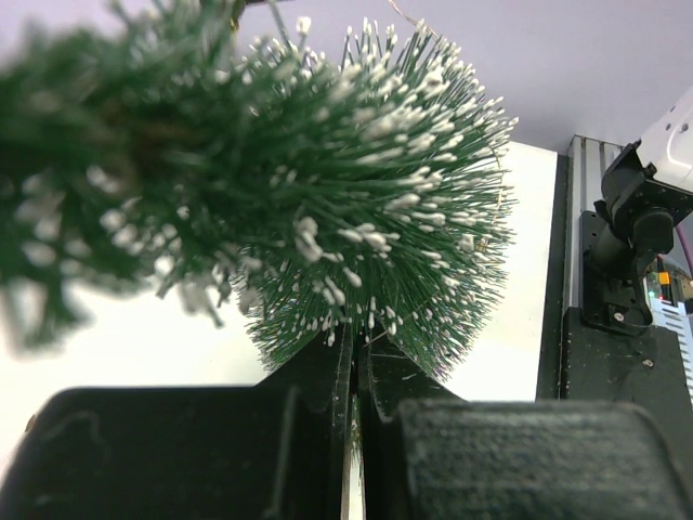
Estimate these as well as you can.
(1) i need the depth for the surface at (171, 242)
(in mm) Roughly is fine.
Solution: 88
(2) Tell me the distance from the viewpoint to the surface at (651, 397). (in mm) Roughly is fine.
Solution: 402
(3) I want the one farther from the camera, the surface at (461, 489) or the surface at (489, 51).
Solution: surface at (489, 51)
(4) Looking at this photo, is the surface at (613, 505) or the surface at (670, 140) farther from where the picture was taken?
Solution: surface at (670, 140)
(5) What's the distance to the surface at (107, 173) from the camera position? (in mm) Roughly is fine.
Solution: 80
